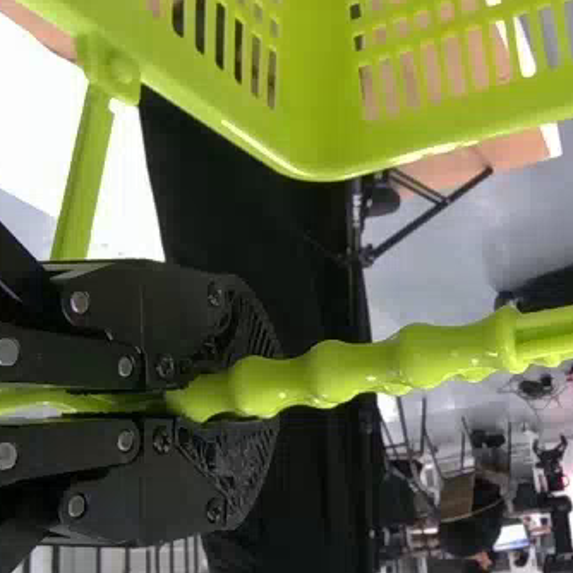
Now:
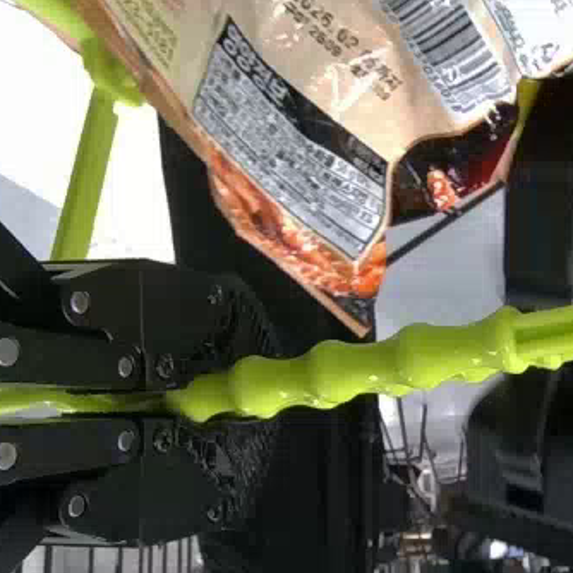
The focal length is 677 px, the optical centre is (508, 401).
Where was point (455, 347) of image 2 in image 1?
moved
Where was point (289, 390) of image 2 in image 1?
moved
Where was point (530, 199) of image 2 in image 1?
moved
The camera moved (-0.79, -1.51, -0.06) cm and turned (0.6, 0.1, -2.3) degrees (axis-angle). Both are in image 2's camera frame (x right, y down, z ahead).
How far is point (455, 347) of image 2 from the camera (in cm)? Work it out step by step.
Same point in image 1: it moved, so can't triangulate
Estimated depth ≈ 14.0 cm
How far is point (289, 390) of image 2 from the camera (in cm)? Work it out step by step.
Same point in image 1: it moved, so can't triangulate
Estimated depth ≈ 13.6 cm
